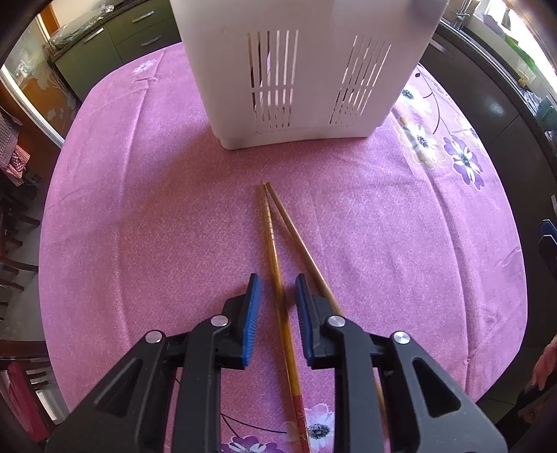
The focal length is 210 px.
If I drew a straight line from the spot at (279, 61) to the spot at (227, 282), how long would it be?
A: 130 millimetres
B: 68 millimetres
A: 130 millimetres
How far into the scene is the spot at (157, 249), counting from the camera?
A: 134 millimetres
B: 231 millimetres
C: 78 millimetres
A: 134 millimetres
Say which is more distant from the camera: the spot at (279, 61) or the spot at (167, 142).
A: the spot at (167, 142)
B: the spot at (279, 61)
A: the spot at (167, 142)
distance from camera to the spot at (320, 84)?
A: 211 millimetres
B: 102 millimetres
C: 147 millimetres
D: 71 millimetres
B: 102 millimetres
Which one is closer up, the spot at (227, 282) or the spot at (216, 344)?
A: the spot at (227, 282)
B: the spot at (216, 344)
B: the spot at (216, 344)
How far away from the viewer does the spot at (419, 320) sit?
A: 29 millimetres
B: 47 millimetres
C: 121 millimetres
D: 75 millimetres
C: 121 millimetres
